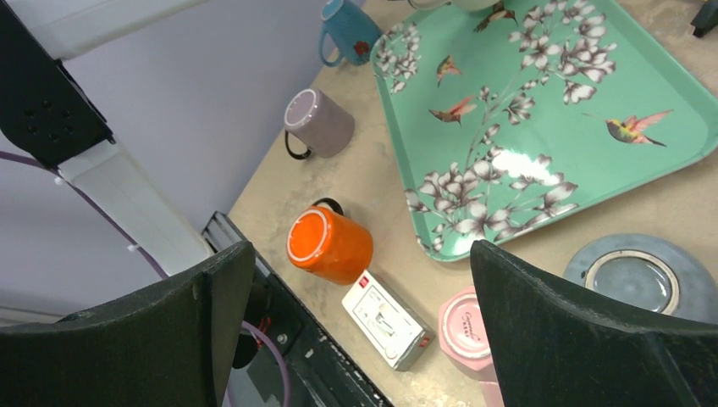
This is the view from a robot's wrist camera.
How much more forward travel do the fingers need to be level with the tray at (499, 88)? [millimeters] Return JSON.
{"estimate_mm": 336}
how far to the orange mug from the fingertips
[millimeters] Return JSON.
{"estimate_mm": 299}
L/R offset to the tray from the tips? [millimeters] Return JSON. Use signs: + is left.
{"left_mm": -175}
